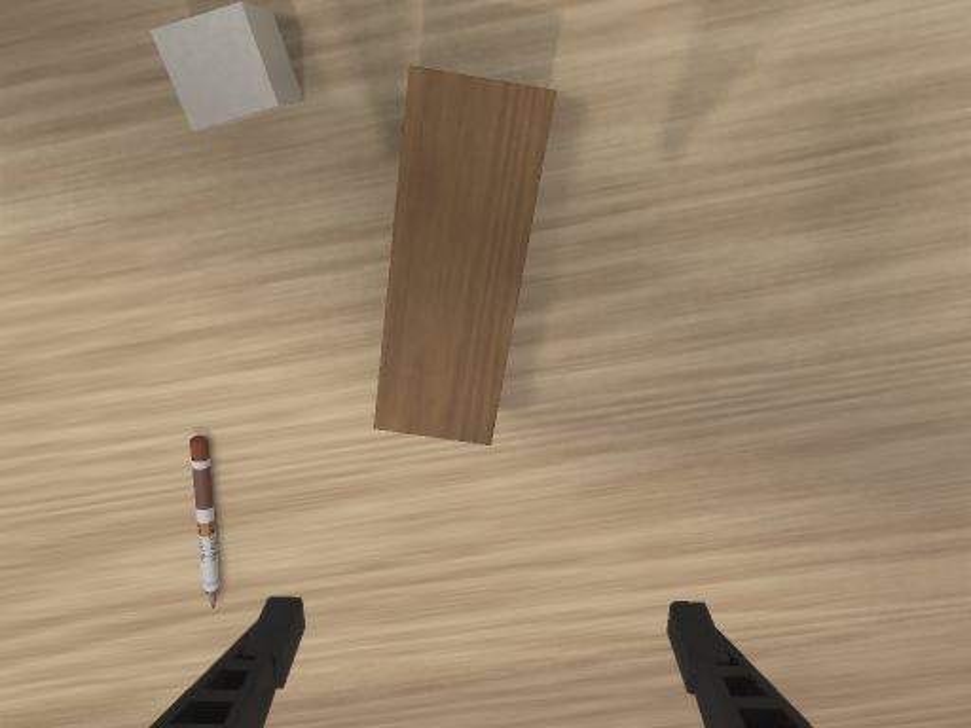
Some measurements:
The in-plane displacement between the gripper axis and the block at (458, 251) amounts to 1.0 centimeters to the left and 6.8 centimeters up.
The in-plane displacement between the gripper axis and the block at (228, 65) amounts to 8.1 centimeters to the left and 12.6 centimeters up.
The in-plane displacement between the gripper axis and point (822, 57) amounts to 11.7 centimeters to the right and 13.0 centimeters up.
The in-plane displacement between the gripper axis and point (6, 207) amounts to 18.8 centimeters to the left and 7.7 centimeters up.
Projected onto the approach axis, the distance from the fingertips to the pen comes to 13.1 centimeters.
The along-axis distance from the fingertips to point (822, 57) works out to 12.8 centimeters.
